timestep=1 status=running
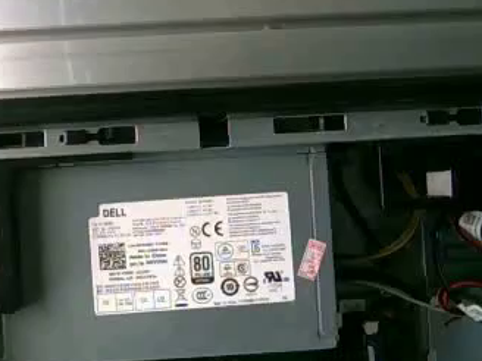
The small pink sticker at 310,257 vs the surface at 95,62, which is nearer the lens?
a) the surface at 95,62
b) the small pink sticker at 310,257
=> b
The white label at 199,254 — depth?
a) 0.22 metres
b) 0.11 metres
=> a
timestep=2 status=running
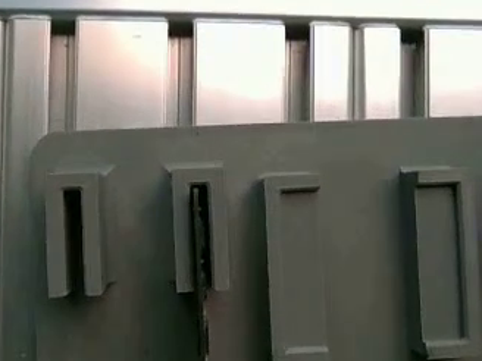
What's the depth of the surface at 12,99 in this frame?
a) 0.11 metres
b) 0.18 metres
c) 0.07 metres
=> b
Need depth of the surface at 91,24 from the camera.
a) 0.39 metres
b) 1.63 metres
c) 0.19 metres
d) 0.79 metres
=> c
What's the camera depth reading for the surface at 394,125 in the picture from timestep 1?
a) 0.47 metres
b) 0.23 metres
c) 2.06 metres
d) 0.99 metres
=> b
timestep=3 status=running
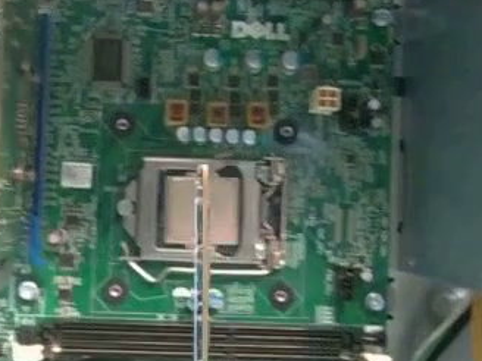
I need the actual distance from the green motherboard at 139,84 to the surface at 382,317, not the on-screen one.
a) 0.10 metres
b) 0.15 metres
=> b
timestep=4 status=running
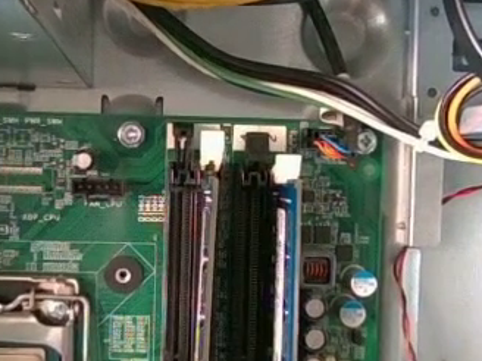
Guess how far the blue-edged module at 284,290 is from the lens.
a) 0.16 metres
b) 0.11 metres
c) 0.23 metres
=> a
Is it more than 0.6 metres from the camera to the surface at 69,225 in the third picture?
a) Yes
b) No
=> b
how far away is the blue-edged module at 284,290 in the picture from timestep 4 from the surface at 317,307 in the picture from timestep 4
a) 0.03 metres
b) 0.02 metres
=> b
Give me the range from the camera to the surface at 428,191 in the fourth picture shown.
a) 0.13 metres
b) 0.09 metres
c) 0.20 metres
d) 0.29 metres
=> c
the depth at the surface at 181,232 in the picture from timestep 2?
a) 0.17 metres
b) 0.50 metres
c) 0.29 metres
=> a
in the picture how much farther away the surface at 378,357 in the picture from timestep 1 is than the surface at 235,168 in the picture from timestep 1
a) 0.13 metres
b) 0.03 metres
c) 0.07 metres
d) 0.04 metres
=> a
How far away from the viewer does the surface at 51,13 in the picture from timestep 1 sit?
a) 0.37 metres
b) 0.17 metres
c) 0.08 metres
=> a
